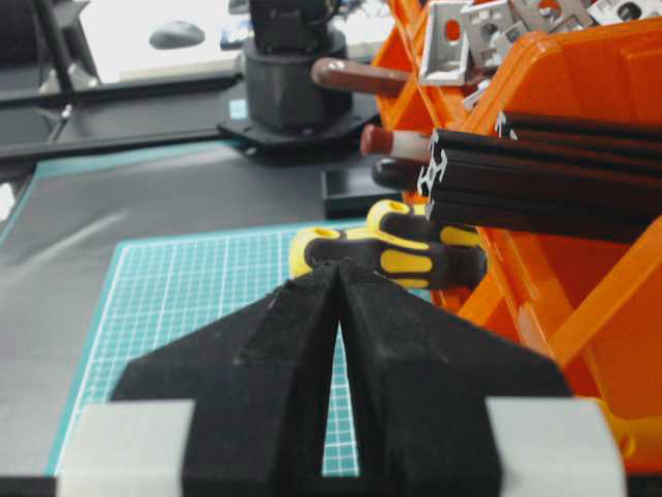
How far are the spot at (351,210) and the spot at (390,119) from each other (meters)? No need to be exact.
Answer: 0.18
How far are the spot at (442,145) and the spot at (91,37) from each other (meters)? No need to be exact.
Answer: 1.09
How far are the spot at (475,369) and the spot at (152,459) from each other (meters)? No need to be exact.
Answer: 0.04
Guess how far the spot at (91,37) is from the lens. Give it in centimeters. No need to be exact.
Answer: 113
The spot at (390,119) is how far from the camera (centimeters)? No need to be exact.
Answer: 45
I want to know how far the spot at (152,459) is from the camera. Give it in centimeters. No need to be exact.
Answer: 6
